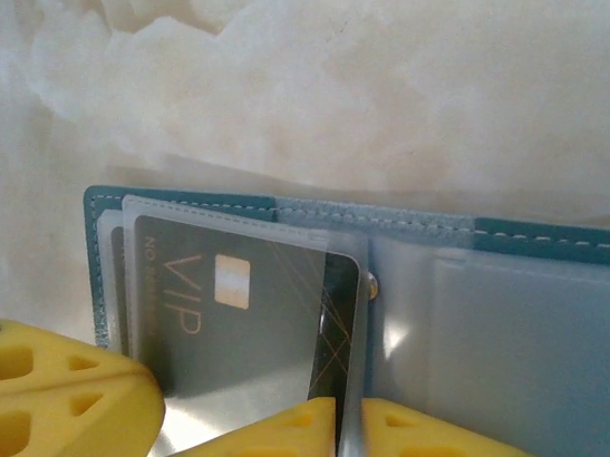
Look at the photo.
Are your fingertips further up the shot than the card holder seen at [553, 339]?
no
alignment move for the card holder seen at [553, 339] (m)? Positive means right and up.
(0.04, 0.02)
